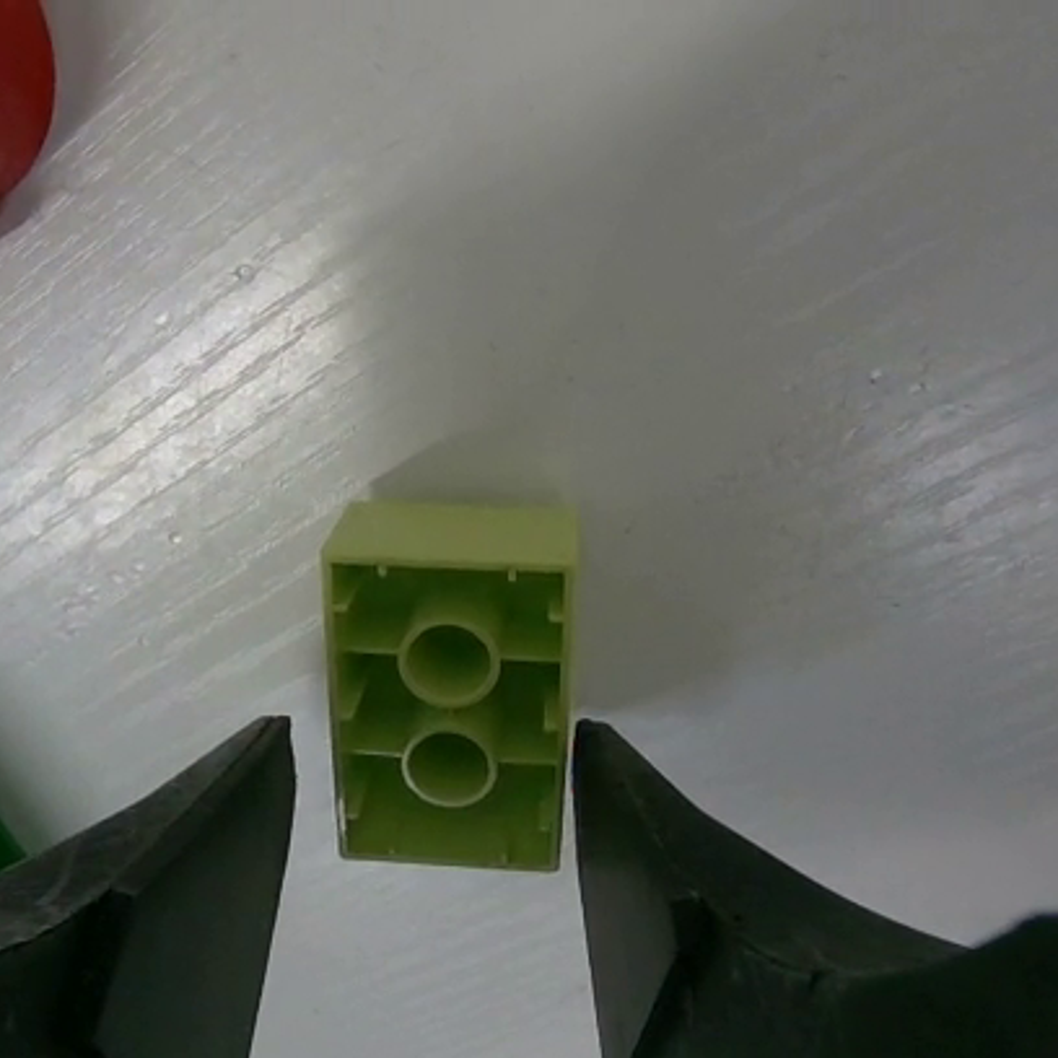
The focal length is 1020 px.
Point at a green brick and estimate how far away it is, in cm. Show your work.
Pixel: (449, 597)
Edge pixels: (435, 862), (452, 507)
Span in the image = sqrt((452 - 435)**2 + (862 - 507)**2) = 355 px
Physical span ~ 4.9 cm
Depth = focal length * physical span / span in the image = 1020 * 4.9 / 355 = 14.1 cm
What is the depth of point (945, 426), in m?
0.134
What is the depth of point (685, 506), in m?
0.142
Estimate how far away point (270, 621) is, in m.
0.156
